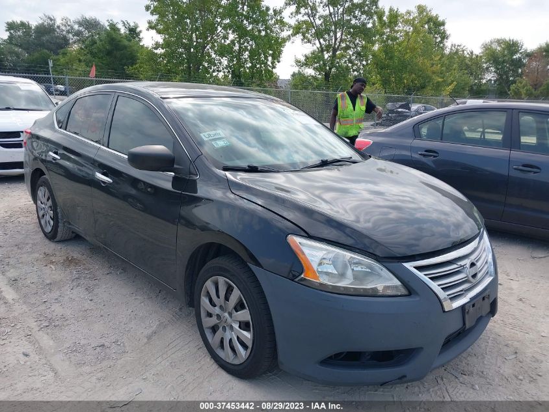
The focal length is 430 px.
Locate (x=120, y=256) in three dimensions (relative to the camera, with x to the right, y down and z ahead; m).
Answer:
(-1.18, 0.38, 3.31)

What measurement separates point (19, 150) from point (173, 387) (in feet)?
20.4

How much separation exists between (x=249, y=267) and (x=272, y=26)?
83.8 feet

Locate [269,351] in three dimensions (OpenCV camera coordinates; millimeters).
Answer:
(-25, 738, 2197)

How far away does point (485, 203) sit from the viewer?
4638mm

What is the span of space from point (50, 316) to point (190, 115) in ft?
5.80

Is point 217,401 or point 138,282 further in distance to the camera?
point 138,282

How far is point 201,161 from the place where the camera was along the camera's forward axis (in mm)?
2664

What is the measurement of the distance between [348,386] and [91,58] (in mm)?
45654

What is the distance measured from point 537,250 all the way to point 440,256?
121 inches

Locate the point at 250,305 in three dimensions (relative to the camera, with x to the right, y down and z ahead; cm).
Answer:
(-12, 51, 220)

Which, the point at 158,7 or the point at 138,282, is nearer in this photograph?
the point at 138,282

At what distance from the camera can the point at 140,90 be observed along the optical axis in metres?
3.33

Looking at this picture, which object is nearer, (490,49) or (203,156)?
(203,156)

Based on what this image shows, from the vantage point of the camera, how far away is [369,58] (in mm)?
28521

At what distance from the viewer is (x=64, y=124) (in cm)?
420

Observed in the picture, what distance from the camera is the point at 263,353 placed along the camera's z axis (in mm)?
2201

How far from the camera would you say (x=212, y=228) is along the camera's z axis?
94.4 inches

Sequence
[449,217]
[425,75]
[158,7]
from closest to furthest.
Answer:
[449,217] < [158,7] < [425,75]

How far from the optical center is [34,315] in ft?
10.2

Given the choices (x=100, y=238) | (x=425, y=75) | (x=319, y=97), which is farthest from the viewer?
(x=425, y=75)

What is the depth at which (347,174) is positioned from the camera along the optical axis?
2.86 metres

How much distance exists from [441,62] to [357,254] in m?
40.1
